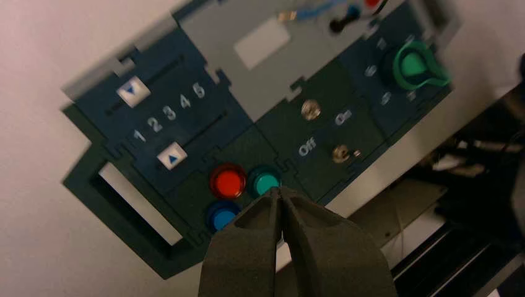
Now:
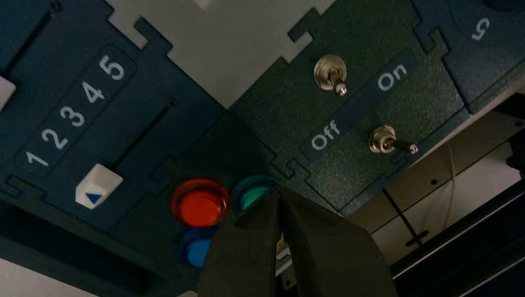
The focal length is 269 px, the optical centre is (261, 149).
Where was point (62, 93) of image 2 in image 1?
[168, 98]
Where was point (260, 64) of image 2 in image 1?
[274, 100]
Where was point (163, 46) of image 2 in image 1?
[227, 83]
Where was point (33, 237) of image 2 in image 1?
[110, 195]
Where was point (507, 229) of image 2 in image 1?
[440, 257]
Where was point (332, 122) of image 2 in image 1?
[312, 138]
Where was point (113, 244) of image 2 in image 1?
[163, 207]
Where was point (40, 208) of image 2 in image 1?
[128, 170]
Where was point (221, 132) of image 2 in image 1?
[249, 135]
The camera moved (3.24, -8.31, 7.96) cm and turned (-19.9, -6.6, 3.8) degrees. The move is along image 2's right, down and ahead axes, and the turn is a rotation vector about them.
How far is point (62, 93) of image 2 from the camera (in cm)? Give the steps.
Match in image 1: (168, 98)
Lens distortion: small
With the camera's turn undone = (168, 98) rotated by (19.9, 6.6, -3.8) degrees = (185, 0)
Shift in x = 185 - 62 = 123 px
Pixels from centre = 185 - 261 = -76 px
Depth = (focal length × move right - pixels from centre × move ahead) / shift = (269 × 3.24 - (-76) × 7.96) / 123 = (871.56 - (-604.96)) / 123 = 1476.52 / 123 = 12.0 cm
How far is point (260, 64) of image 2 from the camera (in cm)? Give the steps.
Match in image 1: (274, 100)
Lens distortion: small
With the camera's turn undone = (274, 100) rotated by (19.9, 6.6, -3.8) degrees = (302, -11)
Shift in y = -11 - 64 = -75 px
Pixels from centre = -11 - 149 = -160 px
Depth = (focal length × move down - pixels from centre × move ahead) / shift = (269 × (-8.31) - (-160) × 7.96) / (-75) = (-2235.39 - (-1273.6)) / (-75) = -961.79 / (-75) = 12.8 cm
